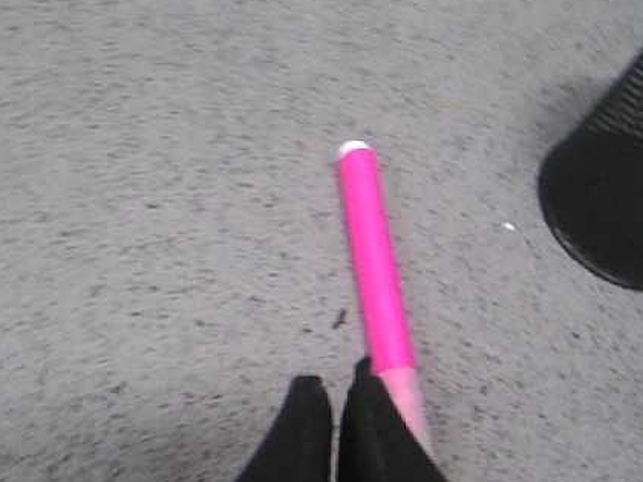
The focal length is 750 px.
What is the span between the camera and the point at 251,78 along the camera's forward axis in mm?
326

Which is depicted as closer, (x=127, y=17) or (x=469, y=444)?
(x=469, y=444)

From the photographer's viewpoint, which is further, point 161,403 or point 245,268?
point 245,268

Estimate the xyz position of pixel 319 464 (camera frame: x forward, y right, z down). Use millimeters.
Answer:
(88, 0, 26)

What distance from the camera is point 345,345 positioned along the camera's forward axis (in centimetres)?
27.7

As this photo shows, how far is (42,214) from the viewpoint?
0.28 metres

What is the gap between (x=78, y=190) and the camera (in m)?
0.28

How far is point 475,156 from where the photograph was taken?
1.082 ft

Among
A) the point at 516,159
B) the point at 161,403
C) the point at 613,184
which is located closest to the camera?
the point at 161,403

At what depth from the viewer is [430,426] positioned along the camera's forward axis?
26.9 cm

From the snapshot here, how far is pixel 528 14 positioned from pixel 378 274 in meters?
0.18

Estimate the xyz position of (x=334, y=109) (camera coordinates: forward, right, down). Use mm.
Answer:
(327, 6, -57)

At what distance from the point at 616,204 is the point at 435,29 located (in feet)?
0.42

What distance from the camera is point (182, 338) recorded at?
267 mm

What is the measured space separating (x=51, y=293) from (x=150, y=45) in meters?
0.12

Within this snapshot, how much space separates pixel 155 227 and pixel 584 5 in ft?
0.84

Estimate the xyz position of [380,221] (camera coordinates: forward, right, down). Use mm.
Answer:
(289, 23, -8)

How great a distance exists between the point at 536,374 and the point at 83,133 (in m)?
0.20

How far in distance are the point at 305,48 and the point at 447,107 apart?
70mm

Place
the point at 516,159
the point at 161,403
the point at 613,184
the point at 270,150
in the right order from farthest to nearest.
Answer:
1. the point at 516,159
2. the point at 270,150
3. the point at 613,184
4. the point at 161,403

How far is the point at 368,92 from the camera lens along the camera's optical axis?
0.34 m

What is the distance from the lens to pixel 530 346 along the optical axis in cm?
29.1

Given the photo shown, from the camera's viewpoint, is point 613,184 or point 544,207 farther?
point 544,207
